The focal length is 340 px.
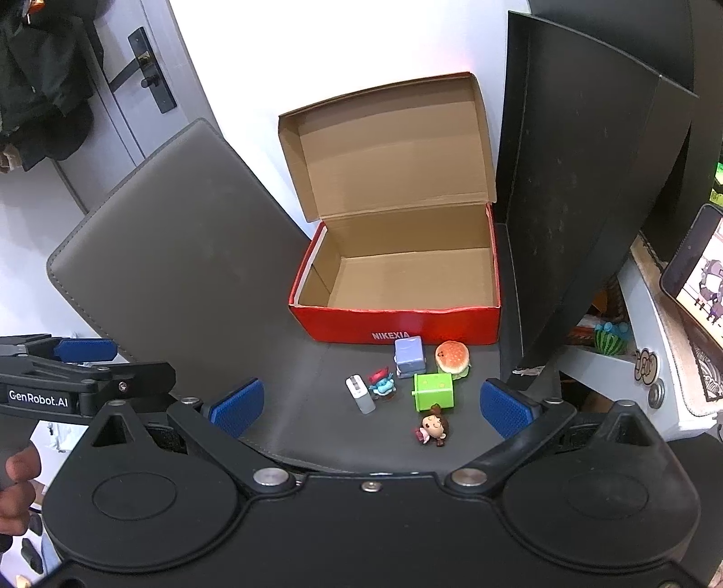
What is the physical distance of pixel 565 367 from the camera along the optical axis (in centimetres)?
42.1

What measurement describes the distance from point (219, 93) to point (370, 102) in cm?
27.0

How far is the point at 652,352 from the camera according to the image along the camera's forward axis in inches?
7.20

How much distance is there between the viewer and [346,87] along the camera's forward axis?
0.472m

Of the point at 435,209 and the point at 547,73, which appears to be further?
the point at 435,209

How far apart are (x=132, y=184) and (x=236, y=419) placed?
43.5 centimetres

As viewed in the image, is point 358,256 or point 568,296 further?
point 358,256

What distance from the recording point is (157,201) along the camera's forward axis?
39.7 centimetres

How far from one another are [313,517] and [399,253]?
657 mm

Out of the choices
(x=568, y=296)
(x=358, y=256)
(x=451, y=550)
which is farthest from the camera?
(x=358, y=256)

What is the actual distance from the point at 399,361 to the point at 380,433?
0.394 ft

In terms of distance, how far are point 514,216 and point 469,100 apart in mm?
235

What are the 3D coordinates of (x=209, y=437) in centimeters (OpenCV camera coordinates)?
(-3.8, 3.2, 6.7)

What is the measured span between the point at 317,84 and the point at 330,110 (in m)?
0.052

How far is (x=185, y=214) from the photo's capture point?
1.442ft

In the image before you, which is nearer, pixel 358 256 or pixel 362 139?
pixel 362 139

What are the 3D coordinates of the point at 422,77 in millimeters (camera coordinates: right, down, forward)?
(80, -354, 442)

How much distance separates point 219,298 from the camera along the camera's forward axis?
19.35 inches

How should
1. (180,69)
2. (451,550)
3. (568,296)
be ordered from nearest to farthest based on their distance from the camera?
1. (451,550)
2. (568,296)
3. (180,69)

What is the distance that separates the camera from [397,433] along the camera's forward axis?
0.494m

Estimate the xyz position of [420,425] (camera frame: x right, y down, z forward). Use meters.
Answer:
(0.075, 0.190, 0.487)

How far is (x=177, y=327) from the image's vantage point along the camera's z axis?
419mm

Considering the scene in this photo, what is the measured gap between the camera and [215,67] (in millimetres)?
426
